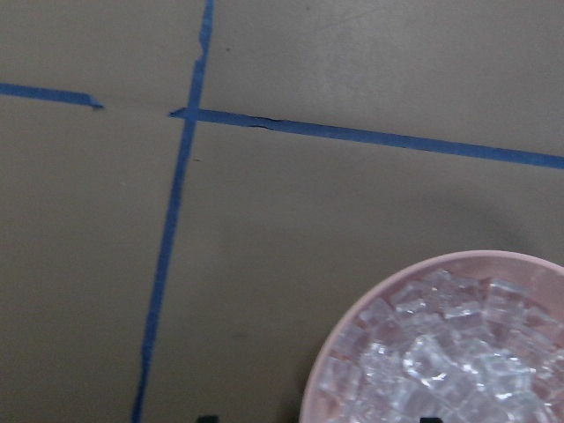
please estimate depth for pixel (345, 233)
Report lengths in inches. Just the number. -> 12.9
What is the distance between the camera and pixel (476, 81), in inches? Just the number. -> 13.1
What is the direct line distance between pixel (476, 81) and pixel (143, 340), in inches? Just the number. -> 13.4
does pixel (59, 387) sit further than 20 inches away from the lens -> No
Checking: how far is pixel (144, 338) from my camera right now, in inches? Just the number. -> 12.7
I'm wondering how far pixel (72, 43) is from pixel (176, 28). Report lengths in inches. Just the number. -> 3.5
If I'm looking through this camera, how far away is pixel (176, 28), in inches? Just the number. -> 13.4
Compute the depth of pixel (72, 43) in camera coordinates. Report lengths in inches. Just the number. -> 13.5
